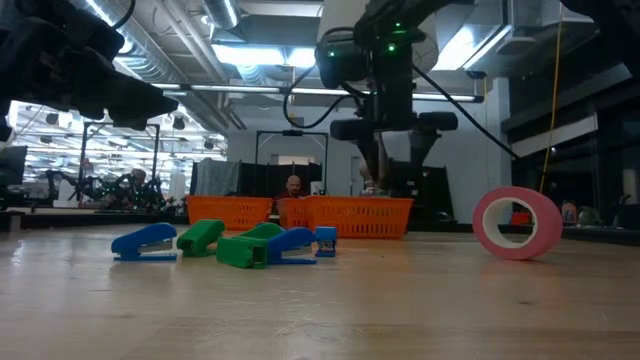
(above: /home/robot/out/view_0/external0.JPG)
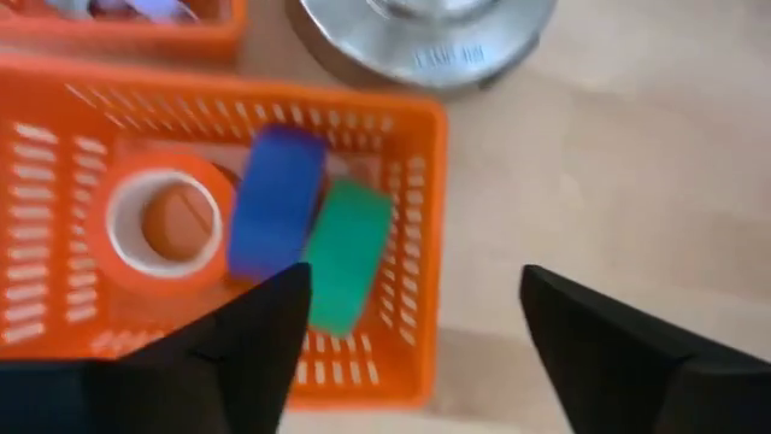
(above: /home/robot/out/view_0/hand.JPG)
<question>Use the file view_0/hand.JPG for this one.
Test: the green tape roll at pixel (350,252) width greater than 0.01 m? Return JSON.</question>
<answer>{"result": true}</answer>
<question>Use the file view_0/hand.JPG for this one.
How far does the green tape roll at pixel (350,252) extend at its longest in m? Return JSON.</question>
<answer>{"result_m": 0.054}</answer>
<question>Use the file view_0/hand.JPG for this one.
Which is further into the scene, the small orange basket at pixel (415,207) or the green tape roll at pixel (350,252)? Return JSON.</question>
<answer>{"result": "small orange basket"}</answer>
